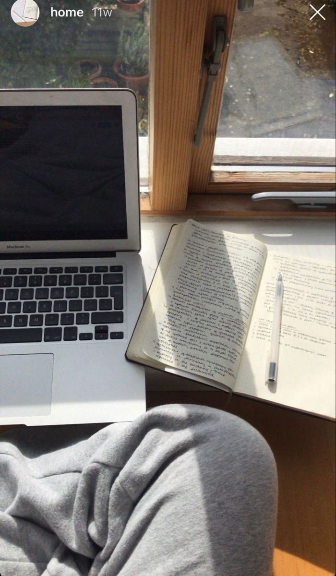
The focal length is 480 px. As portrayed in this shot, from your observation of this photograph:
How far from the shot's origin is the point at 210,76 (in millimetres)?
605

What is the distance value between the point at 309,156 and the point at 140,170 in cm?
28

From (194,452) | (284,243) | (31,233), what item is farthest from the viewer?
(284,243)

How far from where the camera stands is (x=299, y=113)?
715 millimetres

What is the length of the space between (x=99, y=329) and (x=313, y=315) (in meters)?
0.29

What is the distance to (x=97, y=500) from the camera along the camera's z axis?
0.54m

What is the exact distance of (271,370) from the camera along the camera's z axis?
2.02ft

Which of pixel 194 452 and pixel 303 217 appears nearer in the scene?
pixel 194 452

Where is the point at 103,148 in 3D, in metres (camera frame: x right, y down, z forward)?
(-0.07, -0.16, 0.54)

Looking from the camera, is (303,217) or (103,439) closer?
(103,439)

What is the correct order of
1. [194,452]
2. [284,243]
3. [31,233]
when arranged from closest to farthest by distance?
[194,452] < [31,233] < [284,243]

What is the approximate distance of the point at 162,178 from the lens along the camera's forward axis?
2.38ft

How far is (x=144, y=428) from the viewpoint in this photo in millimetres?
558

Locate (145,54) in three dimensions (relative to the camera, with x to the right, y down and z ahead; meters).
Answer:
(-0.03, -0.29, 0.60)

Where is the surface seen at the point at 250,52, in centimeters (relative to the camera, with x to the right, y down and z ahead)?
(11, -31, 64)

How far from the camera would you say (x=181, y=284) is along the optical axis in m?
0.67

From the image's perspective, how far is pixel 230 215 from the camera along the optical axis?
78 centimetres

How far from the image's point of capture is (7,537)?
0.56 m

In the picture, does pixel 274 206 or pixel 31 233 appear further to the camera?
pixel 274 206

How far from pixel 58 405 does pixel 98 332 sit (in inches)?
4.0

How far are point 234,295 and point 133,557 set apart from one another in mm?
342

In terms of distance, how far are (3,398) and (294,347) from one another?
373 millimetres

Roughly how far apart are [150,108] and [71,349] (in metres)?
0.34
